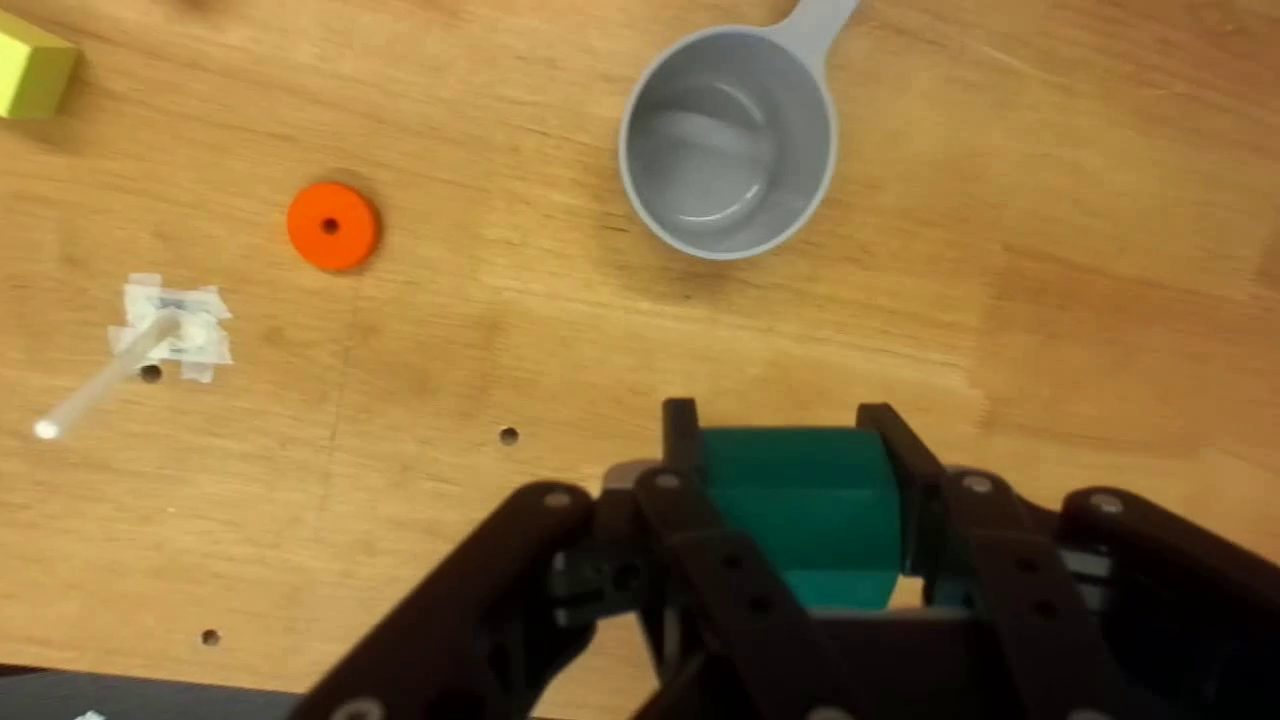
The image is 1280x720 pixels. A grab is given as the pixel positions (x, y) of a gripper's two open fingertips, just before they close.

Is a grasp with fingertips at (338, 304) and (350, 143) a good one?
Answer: Yes

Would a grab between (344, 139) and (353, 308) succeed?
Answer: Yes

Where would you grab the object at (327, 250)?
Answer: [[318, 158], [356, 290]]

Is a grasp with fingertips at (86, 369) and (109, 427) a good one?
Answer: Yes

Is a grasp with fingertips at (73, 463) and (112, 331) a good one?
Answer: Yes

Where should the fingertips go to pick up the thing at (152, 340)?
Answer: [[47, 364], [150, 403]]

